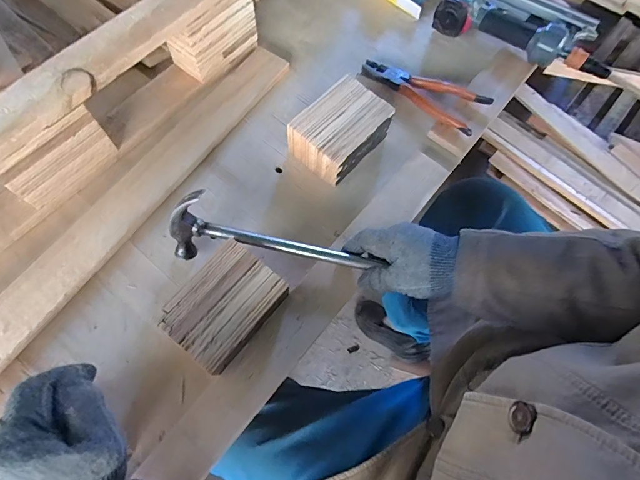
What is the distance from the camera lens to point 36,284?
0.427 metres

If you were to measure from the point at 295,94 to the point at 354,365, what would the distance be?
713mm

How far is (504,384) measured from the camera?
0.296m

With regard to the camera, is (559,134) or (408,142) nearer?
(408,142)

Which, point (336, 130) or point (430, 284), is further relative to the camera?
point (336, 130)

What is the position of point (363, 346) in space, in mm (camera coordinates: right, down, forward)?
(117, 287, 1027)

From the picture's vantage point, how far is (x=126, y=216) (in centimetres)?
47.0

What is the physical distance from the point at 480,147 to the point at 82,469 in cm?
118.9

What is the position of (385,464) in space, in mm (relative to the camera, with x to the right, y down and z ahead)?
(72, 245, 415)

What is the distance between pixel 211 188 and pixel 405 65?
368mm

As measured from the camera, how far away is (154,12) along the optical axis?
0.462 meters

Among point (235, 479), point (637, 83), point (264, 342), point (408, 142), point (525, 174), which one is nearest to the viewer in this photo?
point (264, 342)

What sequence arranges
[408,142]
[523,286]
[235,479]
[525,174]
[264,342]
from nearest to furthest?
[523,286] → [264,342] → [235,479] → [408,142] → [525,174]

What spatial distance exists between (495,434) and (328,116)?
389mm

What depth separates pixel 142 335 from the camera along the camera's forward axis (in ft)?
1.441

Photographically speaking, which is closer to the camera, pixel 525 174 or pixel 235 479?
pixel 235 479

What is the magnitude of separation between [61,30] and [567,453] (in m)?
0.747

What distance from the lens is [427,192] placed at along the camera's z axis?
1.678 feet

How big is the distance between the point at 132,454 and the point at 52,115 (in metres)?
0.365

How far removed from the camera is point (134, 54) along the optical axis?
0.435 meters

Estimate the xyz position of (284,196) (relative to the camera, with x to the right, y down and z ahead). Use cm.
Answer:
(-4.9, -6.0, 52.3)

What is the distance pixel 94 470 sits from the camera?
10.23 inches

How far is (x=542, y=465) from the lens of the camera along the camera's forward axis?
0.214 metres
